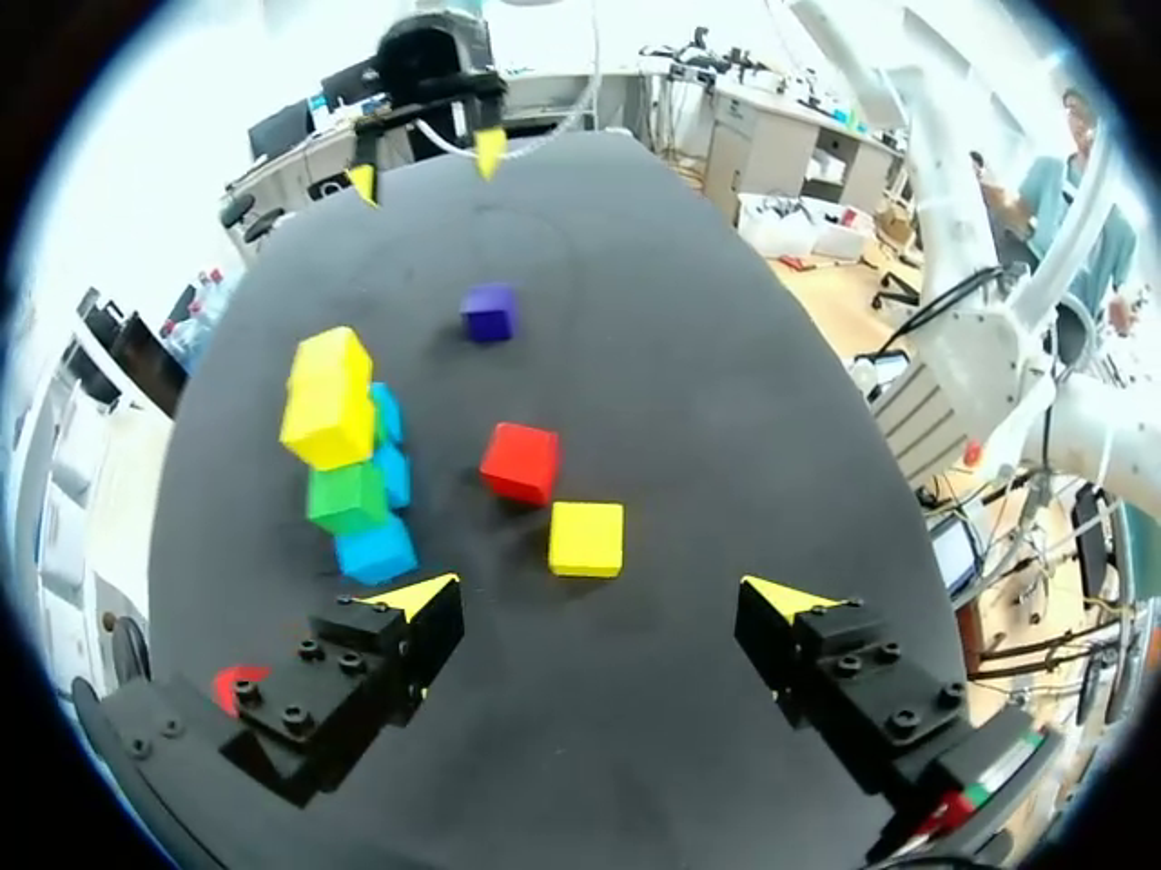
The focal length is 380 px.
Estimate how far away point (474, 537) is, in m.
0.195
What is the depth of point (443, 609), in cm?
9.0
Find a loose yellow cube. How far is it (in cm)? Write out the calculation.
Location: (585, 537)
Opposite edges: (548, 538), (623, 541)
Size in the image = √((623 - 548)² + (541 - 538)²) = 75 px
Real size ≈ 3.3 cm
Distance from the camera = focal length · real size / size in the image = 380 · 3.3 / 75 = 16.7 cm
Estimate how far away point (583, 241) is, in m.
0.329
